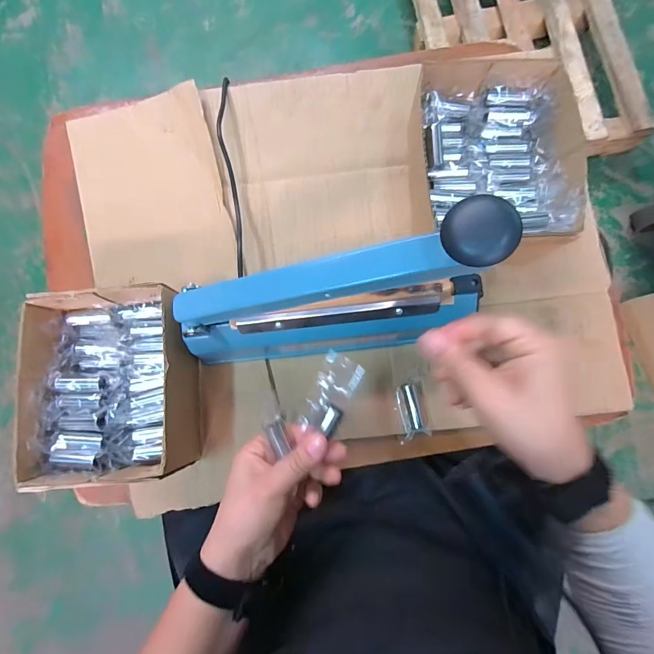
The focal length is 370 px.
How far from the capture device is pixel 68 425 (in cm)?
38.6

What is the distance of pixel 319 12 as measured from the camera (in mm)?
1177

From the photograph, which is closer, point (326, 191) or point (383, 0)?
point (326, 191)

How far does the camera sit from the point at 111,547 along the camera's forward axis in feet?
3.18

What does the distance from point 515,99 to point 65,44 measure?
1.42 m

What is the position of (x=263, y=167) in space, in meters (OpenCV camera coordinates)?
(-0.083, -0.208, 0.476)

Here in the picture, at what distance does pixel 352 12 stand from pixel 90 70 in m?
0.83

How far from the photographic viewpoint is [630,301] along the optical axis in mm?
956

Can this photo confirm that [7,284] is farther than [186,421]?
Yes

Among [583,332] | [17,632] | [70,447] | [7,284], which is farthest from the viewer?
[7,284]

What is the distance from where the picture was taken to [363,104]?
478 mm

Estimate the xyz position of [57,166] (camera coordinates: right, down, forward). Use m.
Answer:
(-0.347, -0.207, 0.470)

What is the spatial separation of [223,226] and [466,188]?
0.970 ft

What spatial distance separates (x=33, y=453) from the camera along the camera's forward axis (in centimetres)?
35.6

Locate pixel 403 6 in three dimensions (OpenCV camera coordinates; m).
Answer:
(0.245, -1.031, 1.177)

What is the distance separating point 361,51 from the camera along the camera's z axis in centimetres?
116.7

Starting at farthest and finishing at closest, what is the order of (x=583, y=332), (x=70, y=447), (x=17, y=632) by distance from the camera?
(x=17, y=632)
(x=583, y=332)
(x=70, y=447)

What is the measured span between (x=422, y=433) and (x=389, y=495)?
84 millimetres

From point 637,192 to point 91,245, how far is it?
4.556 feet

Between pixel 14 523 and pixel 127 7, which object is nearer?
pixel 14 523

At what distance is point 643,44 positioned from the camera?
109.8 centimetres

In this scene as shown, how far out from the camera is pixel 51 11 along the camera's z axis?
1176 millimetres

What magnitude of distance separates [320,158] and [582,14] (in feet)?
3.77
